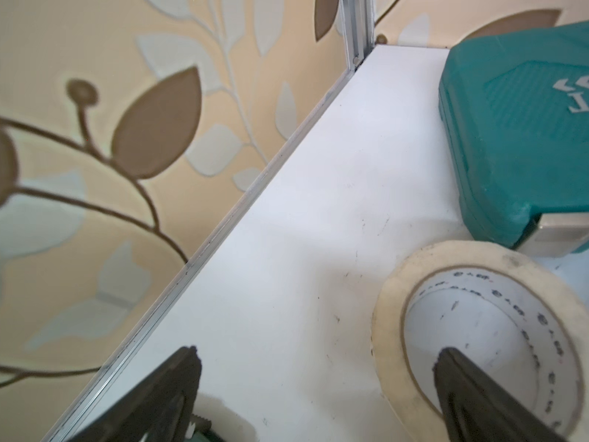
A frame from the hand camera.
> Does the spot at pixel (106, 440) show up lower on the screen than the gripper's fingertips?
Yes.
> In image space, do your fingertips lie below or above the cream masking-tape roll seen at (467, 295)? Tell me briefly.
In the picture, the fingertips are below the cream masking-tape roll seen at (467, 295).
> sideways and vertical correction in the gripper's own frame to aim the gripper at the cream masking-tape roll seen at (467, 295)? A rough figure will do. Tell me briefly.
It's 10cm right and 3cm down in the gripper's frame.
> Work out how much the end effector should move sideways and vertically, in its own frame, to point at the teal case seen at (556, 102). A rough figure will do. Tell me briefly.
The gripper should go 17cm right and 8cm up.
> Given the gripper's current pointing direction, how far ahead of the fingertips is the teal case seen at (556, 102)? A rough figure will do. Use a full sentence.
The remaining forward travel before the fingers are even with the teal case seen at (556, 102) is 13cm.
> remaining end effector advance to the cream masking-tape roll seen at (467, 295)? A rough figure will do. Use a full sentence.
Projected onto the approach axis, the distance from the fingertips to the cream masking-tape roll seen at (467, 295) comes to 7cm.
